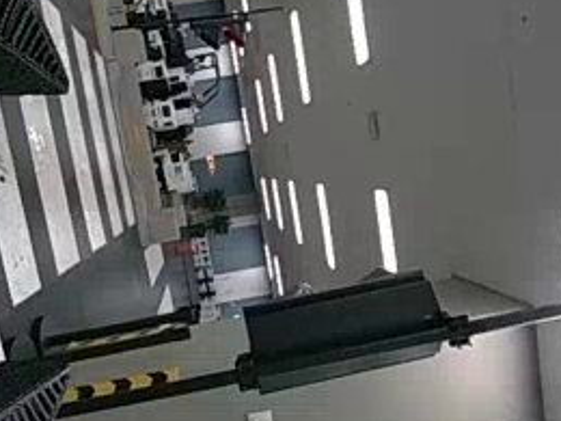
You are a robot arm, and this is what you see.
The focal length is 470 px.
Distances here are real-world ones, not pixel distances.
- the spot at pixel (277,100) distance from the spot at pixel (154,89): 2.42 meters
- viewer distance to the spot at pixel (398,119): 3.88 meters
- the spot at pixel (251,238) vs the spot at pixel (154,89) nearer camera: the spot at pixel (154,89)
- depth to the spot at pixel (262,268): 11.94 meters
- farther from lens, the spot at pixel (376,206) or the spot at pixel (277,100): the spot at pixel (277,100)
- lens-to-spot at pixel (132,70) distance: 7.59 meters
